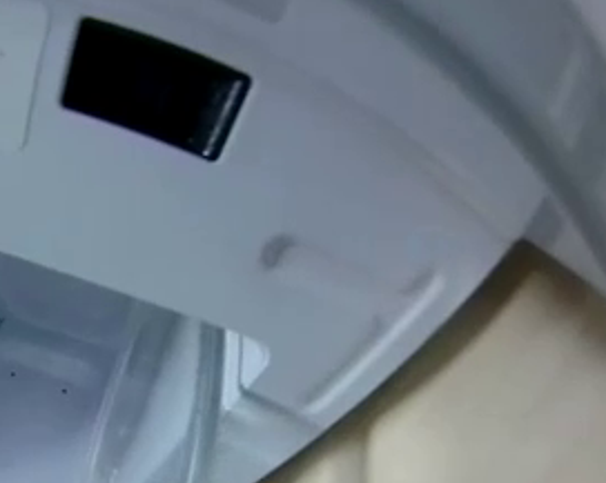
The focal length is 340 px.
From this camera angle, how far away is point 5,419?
0.201 m

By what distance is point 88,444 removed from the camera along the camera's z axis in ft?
0.794

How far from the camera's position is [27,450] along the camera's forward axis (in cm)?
19.4

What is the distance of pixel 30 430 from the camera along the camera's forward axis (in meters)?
0.212

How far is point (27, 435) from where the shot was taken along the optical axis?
0.206m

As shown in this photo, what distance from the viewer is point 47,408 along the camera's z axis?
24.4 cm

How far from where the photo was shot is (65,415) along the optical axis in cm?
25.2

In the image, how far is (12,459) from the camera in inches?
6.97

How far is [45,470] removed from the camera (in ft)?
0.631
